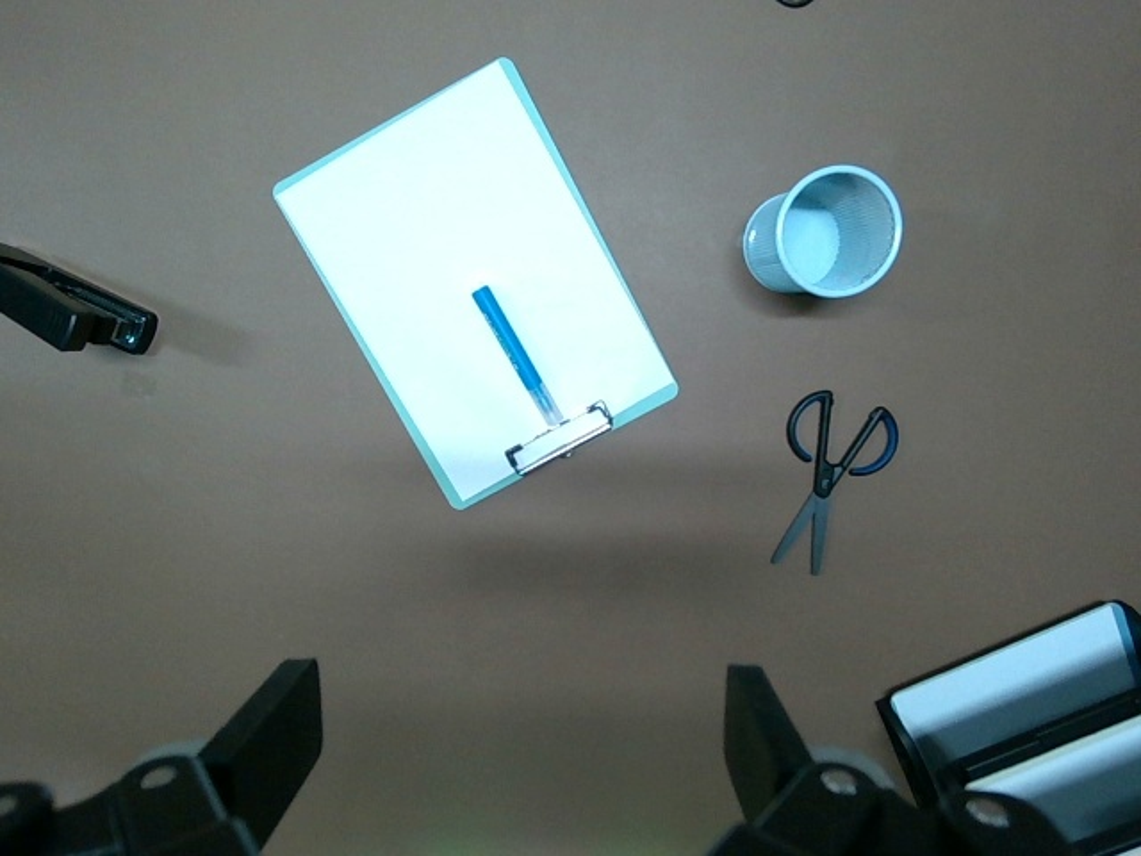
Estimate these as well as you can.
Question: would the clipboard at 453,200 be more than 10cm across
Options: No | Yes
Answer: Yes

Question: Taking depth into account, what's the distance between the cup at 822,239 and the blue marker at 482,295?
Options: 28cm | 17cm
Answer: 28cm

